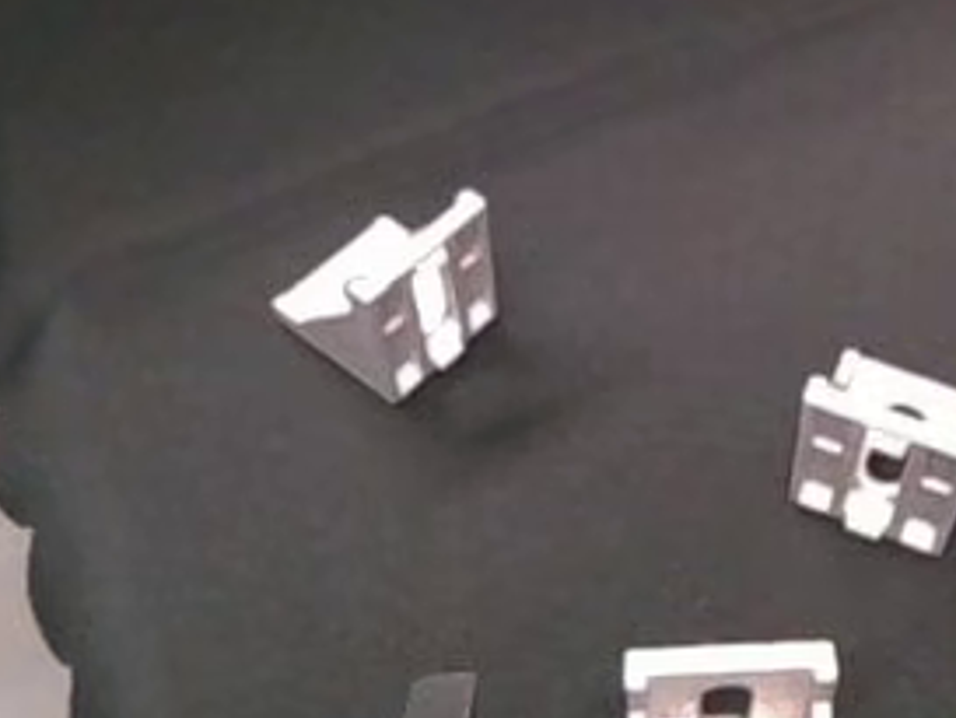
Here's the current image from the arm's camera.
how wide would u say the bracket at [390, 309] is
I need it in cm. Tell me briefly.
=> The width of the bracket at [390, 309] is 4.6 cm.
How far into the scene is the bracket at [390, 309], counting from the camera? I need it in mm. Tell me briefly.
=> The bracket at [390, 309] sits 281 mm from the camera.
